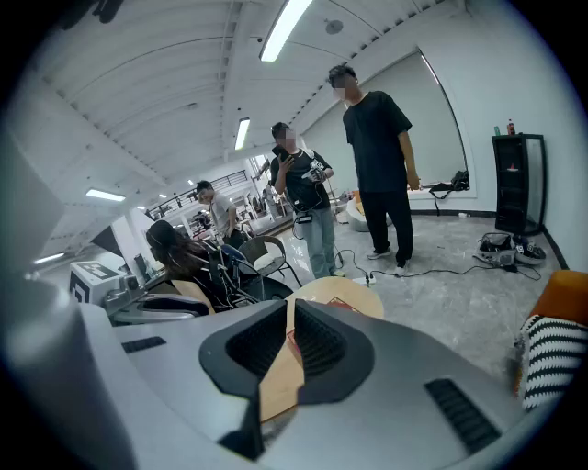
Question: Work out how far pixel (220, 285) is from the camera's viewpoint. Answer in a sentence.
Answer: Pixel (220, 285) sits about 0.7 meters away.

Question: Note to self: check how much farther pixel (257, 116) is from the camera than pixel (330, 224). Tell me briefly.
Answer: Around 1.2 meters, I think.

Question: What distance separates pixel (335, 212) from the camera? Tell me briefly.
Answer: 3.0 meters.

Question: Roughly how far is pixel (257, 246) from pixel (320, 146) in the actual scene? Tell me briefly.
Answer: roughly 3.2 meters

